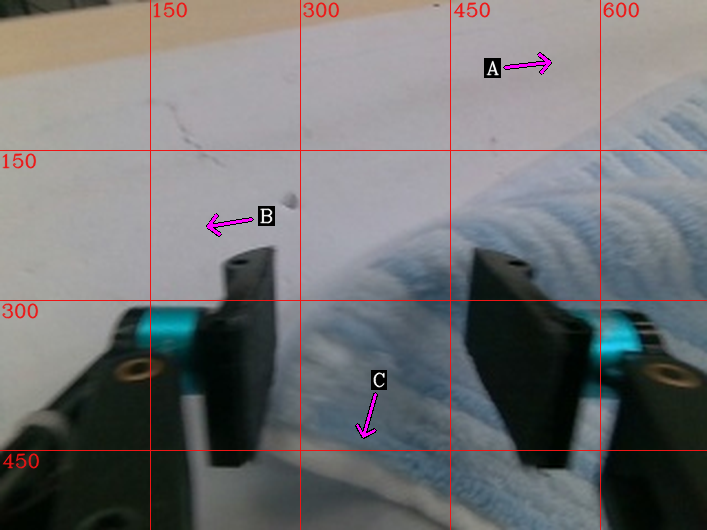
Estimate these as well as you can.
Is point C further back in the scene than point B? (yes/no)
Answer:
no
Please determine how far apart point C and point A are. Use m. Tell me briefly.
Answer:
About 0.195 m, straight-line.
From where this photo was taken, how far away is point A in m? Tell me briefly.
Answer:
Maybe 0.224 m.
